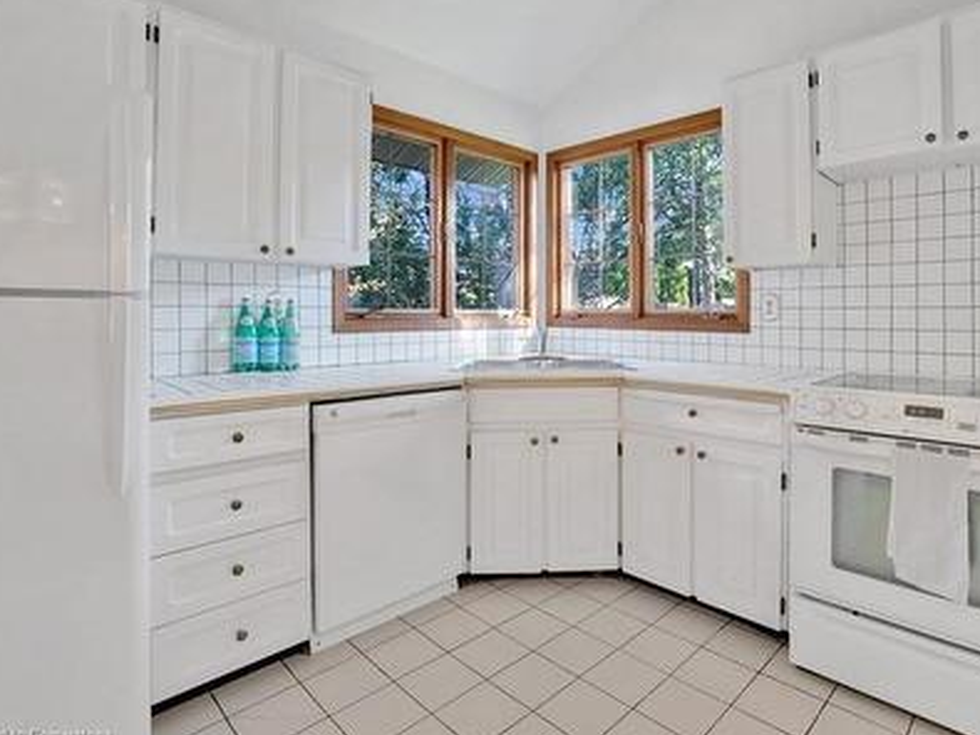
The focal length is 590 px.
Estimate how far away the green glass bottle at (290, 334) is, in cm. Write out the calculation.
Edges: (288, 298), (290, 371)
Real size ~ 29.4 cm
Size in pixels = sqrt((290 - 288)**2 + (371 - 298)**2) = 73 px
Distance from the camera = focal length * real size / size in pixels = 590 * 29.4 / 73 = 237.6 cm
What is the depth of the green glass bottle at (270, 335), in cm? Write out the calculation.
Edges: (268, 299), (269, 371)
Real size ~ 28.1 cm
Size in pixels = sqrt((269 - 268)**2 + (371 - 299)**2) = 72 px
Distance from the camera = focal length * real size / size in pixels = 590 * 28.1 / 72 = 230.3 cm
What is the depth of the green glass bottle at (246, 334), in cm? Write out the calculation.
Edges: (244, 297), (244, 372)
Real size ~ 28.8 cm
Size in pixels = 372 - 297 = 75 px
Distance from the camera = focal length * real size / size in pixels = 590 * 28.8 / 75 = 226.6 cm
